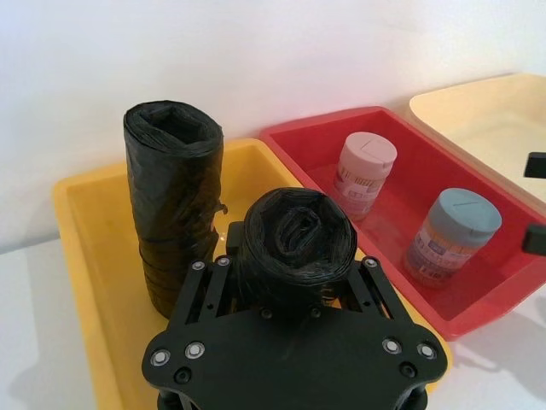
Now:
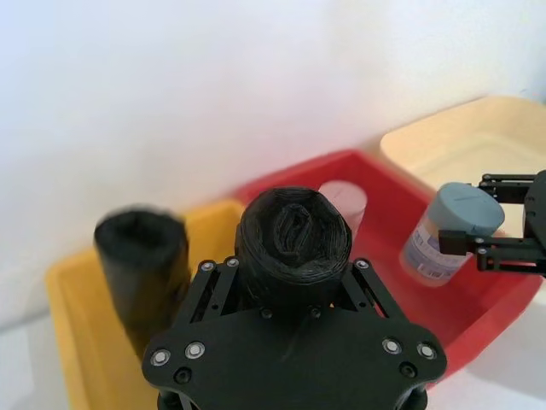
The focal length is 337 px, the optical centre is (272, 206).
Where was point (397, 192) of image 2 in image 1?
[425, 152]
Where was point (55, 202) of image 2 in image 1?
[71, 104]
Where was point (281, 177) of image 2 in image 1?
[307, 123]
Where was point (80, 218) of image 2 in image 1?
[96, 130]
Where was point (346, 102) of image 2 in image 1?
[383, 50]
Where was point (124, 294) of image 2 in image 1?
[151, 194]
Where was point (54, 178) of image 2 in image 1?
[72, 74]
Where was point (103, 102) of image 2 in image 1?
out of view
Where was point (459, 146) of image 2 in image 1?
[483, 123]
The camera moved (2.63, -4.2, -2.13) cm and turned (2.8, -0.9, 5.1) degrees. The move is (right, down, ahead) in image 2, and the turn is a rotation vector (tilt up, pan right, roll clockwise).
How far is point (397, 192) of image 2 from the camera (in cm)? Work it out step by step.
Same point in image 1: (425, 152)
Lens distortion: small
Corrected for the turn = (425, 152) rotated by (-2.8, 0.9, -5.1) degrees = (426, 155)
Disparity in y = 155 − 192 = -37 px
Pixels from centre = 155 − 206 = -51 px
Depth = (focal length × move down − pixels from centre × move ahead) ÷ disparity = (337 × (-4.2) − (-51) × (-2.13)) ÷ (-37) = (-1415.4 − 108.63) ÷ (-37) = -1524.03 ÷ (-37) = 41.2 cm
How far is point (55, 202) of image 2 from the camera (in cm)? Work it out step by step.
Same point in image 1: (71, 104)
Lens distortion: small
Corrected for the turn = (71, 104) rotated by (-2.8, 0.9, -5.1) degrees = (73, 140)
Disparity in y = 140 − 202 = -62 px
Pixels from centre = 140 − 206 = -66 px
Depth = (focal length × move down − pixels from centre × move ahead) ÷ disparity = (337 × (-4.2) − (-66) × (-2.13)) ÷ (-62) = (-1415.4 − 140.58) ÷ (-62) = -1555.98 ÷ (-62) = 25.1 cm
